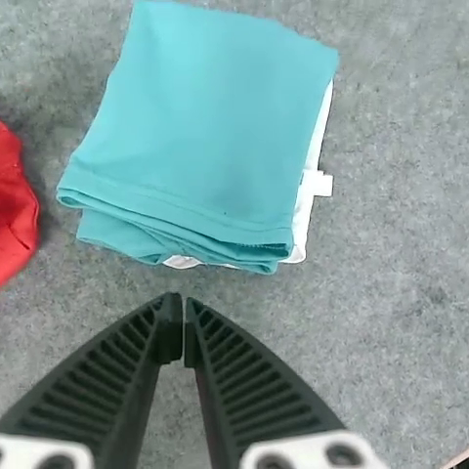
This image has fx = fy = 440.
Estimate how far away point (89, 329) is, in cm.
28.7
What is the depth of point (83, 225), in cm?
26.4
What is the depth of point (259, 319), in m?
0.304
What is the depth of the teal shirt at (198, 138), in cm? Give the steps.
Physical size ≈ 16.0 cm
Opposite edges: (100, 103), (332, 186)
Apparent size = √((332 - 100)² + (186 - 103)²) = 246 px
Depth = focal length · physical size / apparent size = 440 · 16.0 / 246 = 28.6 cm
